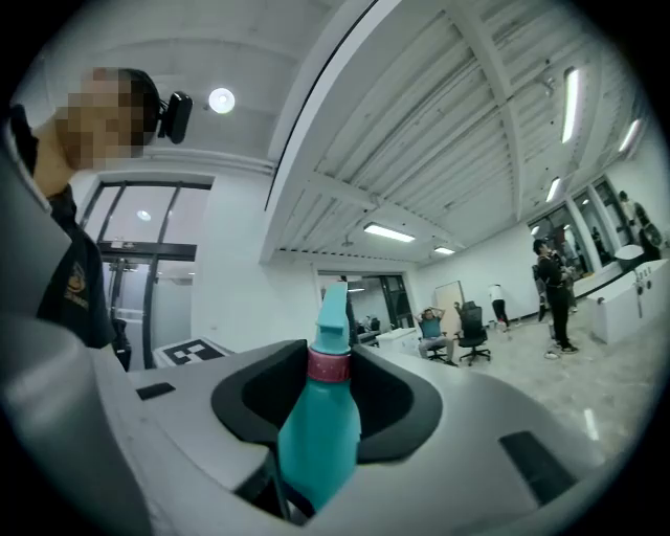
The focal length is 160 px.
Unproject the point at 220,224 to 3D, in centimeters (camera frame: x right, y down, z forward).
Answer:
(-203.1, -75.4, 248.7)

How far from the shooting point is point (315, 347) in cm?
9.4

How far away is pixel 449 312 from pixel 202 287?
5708mm

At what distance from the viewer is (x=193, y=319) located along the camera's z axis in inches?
76.22

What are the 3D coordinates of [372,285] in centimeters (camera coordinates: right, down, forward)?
(125.3, 60.5, 482.5)

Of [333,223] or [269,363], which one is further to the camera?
[333,223]

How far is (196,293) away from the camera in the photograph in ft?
6.78

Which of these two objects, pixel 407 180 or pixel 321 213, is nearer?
pixel 407 180

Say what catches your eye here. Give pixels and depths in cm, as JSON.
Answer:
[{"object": "pink collar", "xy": [329, 364], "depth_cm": 8.7}]

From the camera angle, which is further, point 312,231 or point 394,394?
point 312,231

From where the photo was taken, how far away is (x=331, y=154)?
1.42 metres

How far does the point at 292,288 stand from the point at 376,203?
2085 mm

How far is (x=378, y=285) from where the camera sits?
16.137 ft

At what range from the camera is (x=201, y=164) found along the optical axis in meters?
2.43

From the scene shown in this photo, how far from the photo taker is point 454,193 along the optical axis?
1.98 metres

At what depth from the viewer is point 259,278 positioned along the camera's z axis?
2.66m

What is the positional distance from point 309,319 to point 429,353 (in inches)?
103.68

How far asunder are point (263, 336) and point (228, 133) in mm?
3741
